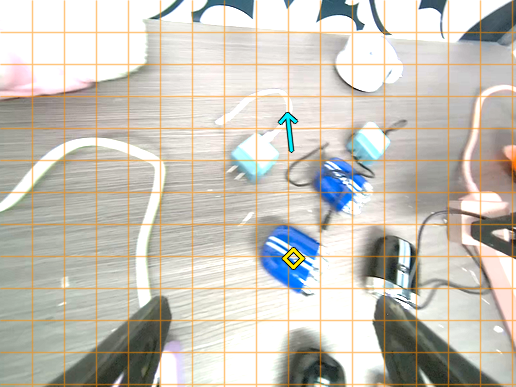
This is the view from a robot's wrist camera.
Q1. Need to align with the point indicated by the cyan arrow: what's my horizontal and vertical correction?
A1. right: 3.1 centimeters, up: 2.9 centimeters

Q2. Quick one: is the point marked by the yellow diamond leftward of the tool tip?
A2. no

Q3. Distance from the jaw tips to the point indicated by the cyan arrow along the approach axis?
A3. ~28.8 centimeters

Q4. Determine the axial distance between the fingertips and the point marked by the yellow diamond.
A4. ~10.6 centimeters

